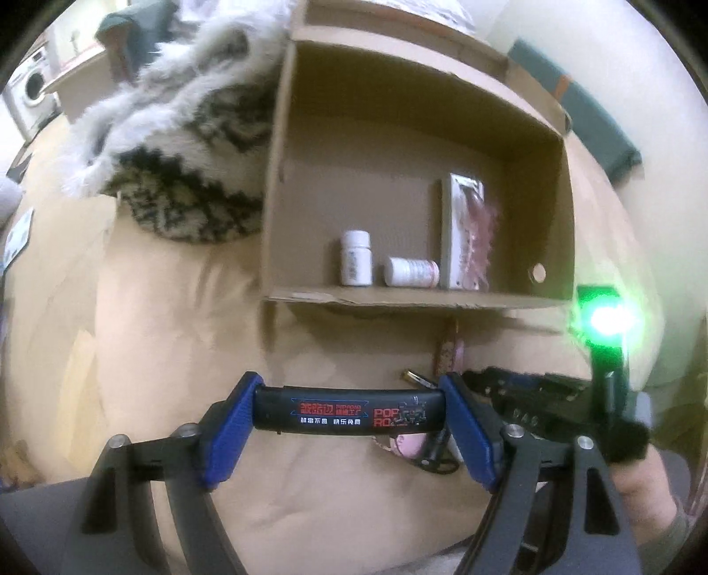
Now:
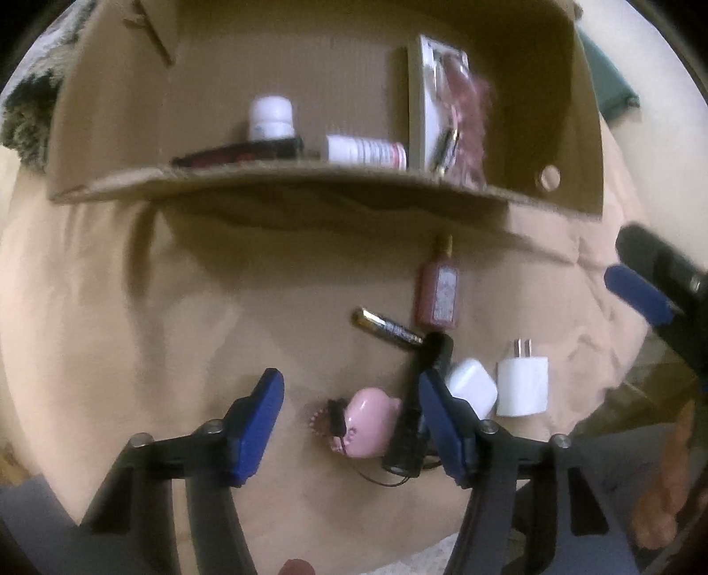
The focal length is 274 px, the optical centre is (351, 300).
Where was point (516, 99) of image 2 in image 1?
[518, 209]
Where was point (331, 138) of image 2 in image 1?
[393, 260]
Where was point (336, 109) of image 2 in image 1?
[395, 234]
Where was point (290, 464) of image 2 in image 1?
[356, 465]
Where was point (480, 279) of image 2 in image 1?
[484, 349]
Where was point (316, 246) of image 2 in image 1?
[381, 329]
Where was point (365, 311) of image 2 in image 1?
[409, 371]
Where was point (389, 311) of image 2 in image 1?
[423, 370]
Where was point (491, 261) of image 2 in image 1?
[493, 336]
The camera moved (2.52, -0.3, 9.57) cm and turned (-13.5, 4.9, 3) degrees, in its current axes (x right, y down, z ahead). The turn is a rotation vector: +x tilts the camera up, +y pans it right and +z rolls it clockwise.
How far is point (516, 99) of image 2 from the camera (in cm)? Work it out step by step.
Same point in image 1: (518, 209)
Lens distortion: too large to triangulate
Depth by eye ≈ 16.1 cm
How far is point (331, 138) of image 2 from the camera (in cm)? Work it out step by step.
Same point in image 1: (393, 260)
Lens distortion: too large to triangulate
Depth by eye ≈ 13.3 cm
